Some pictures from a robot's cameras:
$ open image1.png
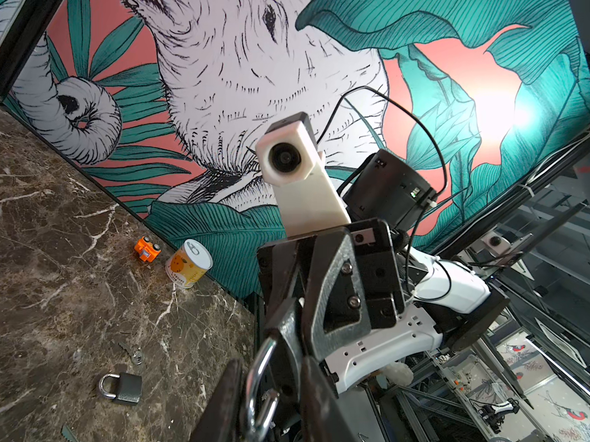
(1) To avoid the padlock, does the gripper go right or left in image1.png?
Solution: right
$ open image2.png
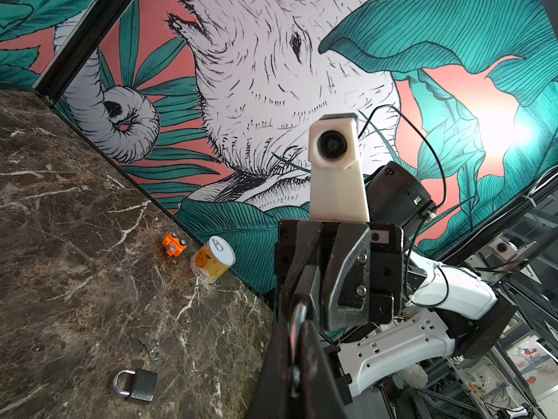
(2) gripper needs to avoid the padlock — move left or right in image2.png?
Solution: right
